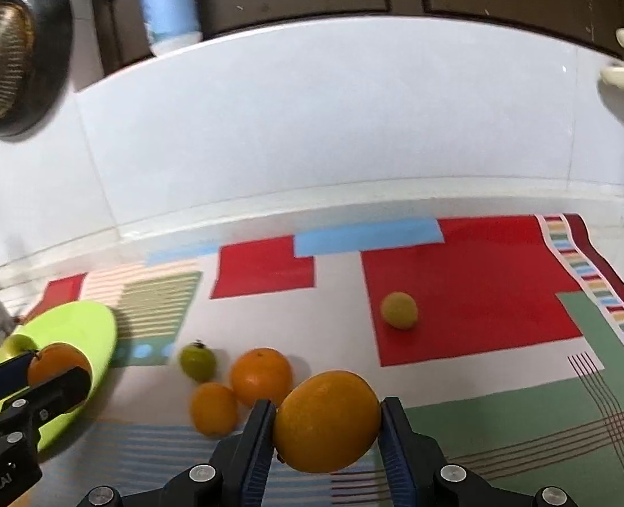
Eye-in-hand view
Q1. Let me know the depth of the small yellow-green fruit at (400, 310). I need it in meters.
A1. 0.258 meters

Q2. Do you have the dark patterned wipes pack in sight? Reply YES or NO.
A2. NO

